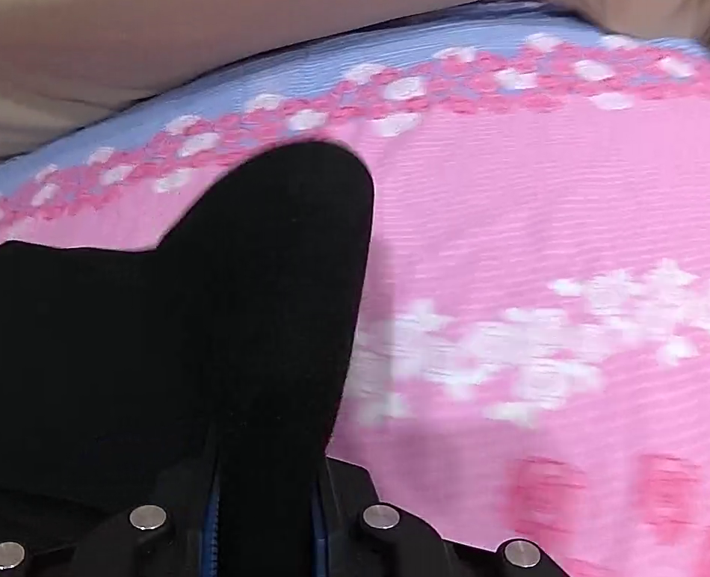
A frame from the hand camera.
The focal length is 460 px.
<question>Need the closer of the spot at pixel (7, 554) and the spot at pixel (393, 374) to the camera.</question>
<answer>The spot at pixel (7, 554).</answer>
<question>In three-dimensional space, how far apart are the spot at pixel (0, 103) and the spot at pixel (386, 256) in meters?</question>
<answer>0.568 m.</answer>
<question>what is distance of the spot at pixel (590, 471) to the camera
Use meters.</question>
<answer>0.172 m.</answer>
<question>which of the spot at pixel (386, 256) and the spot at pixel (521, 50) does the camera see from farther away</question>
<answer>The spot at pixel (521, 50).</answer>
<question>Does the spot at pixel (573, 418) or the spot at pixel (0, 103) sit farther from the camera?</question>
<answer>The spot at pixel (0, 103).</answer>
